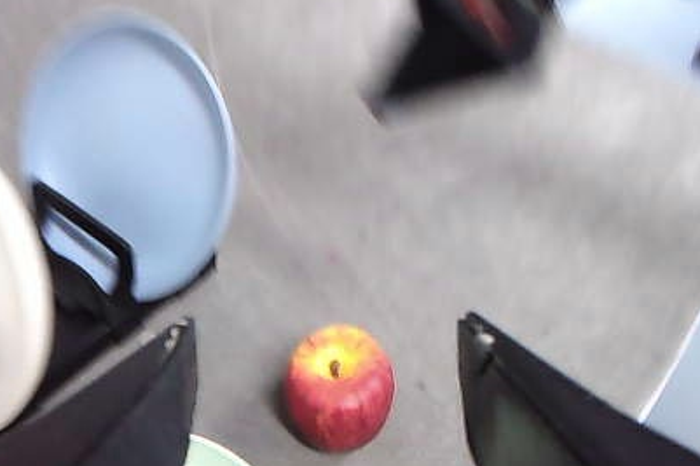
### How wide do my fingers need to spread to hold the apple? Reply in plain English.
Looks like 0.074 meters.

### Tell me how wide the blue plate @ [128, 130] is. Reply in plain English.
The blue plate @ [128, 130]: about 0.186 meters.

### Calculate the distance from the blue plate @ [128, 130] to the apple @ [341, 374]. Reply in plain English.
0.238 meters or so.

